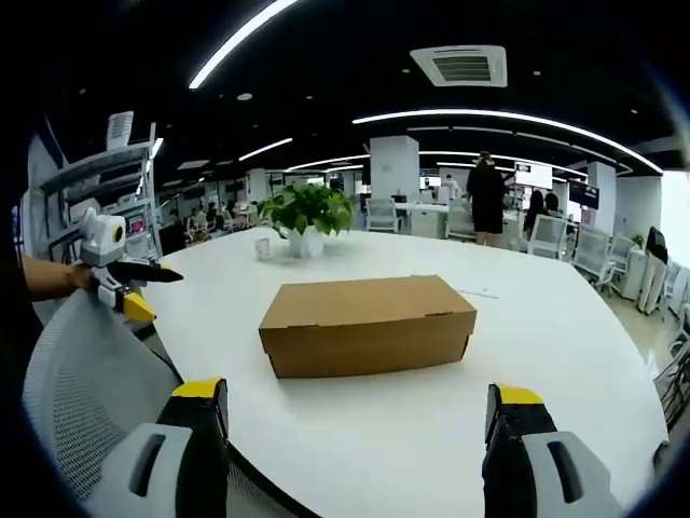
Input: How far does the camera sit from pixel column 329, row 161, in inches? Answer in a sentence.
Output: The camera sees pixel column 329, row 161 at a depth of 210.7in.
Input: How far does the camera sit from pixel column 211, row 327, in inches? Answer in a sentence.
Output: The camera sees pixel column 211, row 327 at a depth of 16.8in.
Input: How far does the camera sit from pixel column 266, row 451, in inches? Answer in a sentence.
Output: The camera sees pixel column 266, row 451 at a depth of 7.4in.
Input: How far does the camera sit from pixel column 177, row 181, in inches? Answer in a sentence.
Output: The camera sees pixel column 177, row 181 at a depth of 171.0in.
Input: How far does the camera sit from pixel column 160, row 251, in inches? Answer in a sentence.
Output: The camera sees pixel column 160, row 251 at a depth of 58.9in.
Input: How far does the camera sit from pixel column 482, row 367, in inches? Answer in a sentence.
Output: The camera sees pixel column 482, row 367 at a depth of 11.8in.
